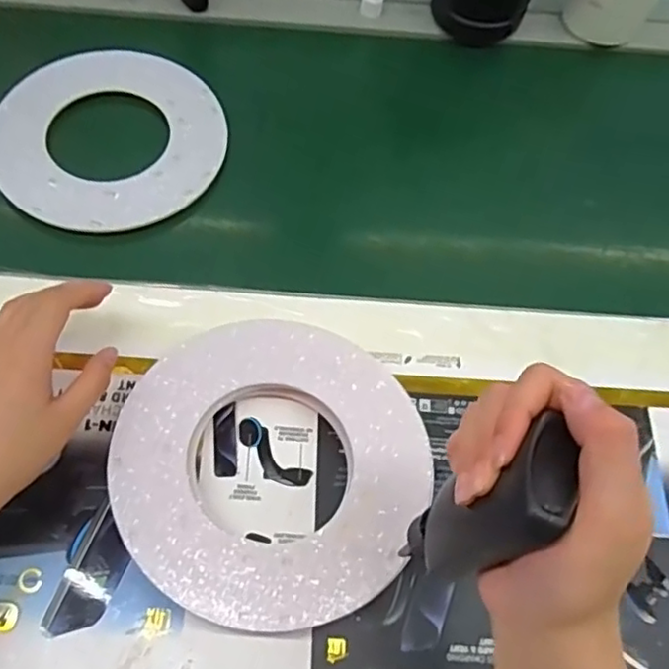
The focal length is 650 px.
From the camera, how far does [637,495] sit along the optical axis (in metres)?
0.24

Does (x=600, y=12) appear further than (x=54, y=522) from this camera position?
Yes

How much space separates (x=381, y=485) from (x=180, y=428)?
0.13 metres

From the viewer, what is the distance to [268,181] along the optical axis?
0.96 metres

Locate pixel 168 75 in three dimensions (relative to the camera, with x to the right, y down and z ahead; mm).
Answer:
(-147, -224, 567)

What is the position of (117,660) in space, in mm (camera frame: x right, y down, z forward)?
(-127, 191, 355)

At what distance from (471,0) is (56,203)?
1.349 feet

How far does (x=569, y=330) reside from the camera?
1.663 ft

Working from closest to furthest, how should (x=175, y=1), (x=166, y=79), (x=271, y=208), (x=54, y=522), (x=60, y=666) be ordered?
(x=60, y=666), (x=54, y=522), (x=166, y=79), (x=175, y=1), (x=271, y=208)

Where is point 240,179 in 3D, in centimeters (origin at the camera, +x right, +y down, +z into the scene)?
(-14.1, -22.5, 95.3)

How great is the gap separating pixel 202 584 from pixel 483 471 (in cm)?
18.4

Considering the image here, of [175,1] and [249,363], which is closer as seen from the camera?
[249,363]

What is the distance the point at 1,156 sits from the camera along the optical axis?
0.50m

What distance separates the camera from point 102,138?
567 millimetres

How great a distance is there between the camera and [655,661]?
396 millimetres

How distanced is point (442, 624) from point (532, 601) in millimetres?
146

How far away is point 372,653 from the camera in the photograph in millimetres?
379

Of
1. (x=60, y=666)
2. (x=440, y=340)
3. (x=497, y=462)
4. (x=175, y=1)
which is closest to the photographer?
(x=497, y=462)

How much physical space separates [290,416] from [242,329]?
0.223 ft

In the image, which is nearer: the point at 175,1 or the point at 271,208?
the point at 175,1

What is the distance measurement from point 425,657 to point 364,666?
37 millimetres

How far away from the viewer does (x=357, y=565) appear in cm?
37.4

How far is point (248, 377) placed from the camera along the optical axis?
420mm
